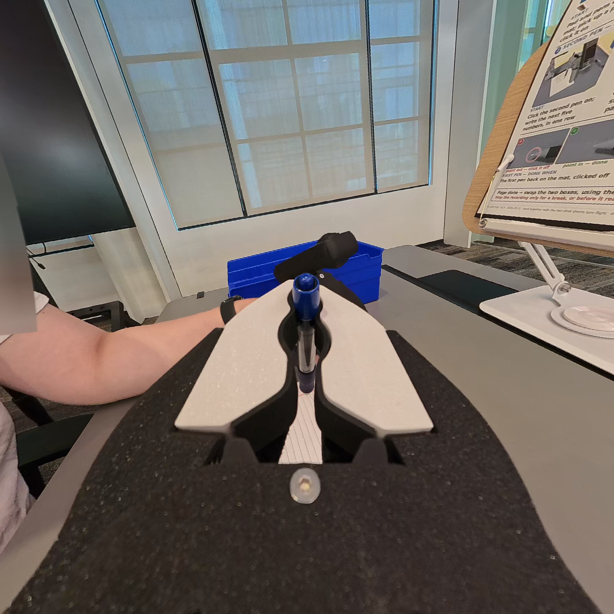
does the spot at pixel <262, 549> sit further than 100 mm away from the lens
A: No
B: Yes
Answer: A
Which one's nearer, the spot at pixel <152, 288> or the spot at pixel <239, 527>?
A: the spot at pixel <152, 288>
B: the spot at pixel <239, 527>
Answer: B
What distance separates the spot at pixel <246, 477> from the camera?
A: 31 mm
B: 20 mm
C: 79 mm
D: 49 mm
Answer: D
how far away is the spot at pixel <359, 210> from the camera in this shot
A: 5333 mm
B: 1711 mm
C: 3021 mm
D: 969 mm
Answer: C
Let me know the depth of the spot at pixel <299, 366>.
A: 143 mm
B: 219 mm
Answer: A
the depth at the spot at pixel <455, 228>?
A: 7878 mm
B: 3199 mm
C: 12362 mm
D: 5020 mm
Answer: B
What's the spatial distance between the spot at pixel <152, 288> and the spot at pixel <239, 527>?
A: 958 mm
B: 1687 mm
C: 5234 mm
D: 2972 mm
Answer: D
